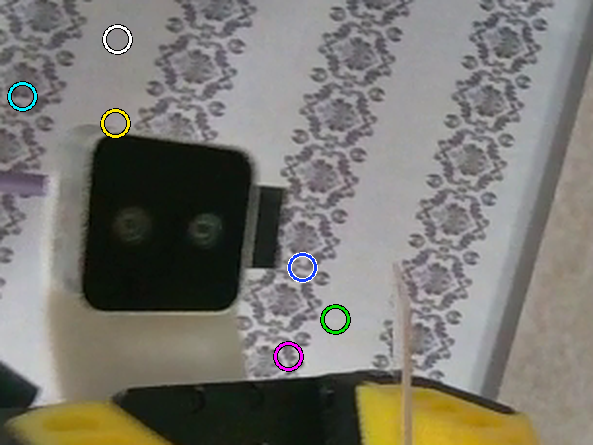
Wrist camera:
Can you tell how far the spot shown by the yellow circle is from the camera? 70.7 cm
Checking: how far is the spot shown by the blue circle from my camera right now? 71.1 cm
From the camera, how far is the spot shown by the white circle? 71.2 cm
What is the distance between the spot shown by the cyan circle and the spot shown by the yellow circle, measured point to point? 7.9 cm
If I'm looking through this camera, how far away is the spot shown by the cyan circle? 70.2 cm
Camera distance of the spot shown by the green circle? 70.9 cm
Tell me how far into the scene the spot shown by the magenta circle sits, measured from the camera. 70.5 cm
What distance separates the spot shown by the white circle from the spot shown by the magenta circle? 31.8 cm
